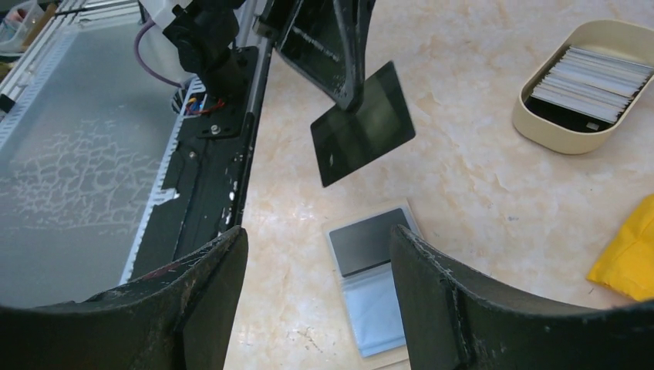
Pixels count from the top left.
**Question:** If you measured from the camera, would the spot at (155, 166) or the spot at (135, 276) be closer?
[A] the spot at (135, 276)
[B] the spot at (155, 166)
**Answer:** [A]

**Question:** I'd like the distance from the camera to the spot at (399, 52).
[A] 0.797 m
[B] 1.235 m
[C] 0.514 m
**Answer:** [C]

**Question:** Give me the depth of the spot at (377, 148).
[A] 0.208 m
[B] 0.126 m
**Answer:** [A]

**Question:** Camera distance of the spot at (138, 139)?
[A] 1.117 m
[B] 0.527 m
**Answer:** [B]

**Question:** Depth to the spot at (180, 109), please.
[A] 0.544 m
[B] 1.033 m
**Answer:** [A]

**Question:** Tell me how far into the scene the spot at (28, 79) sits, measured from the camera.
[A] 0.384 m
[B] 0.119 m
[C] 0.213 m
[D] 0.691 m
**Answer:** [D]

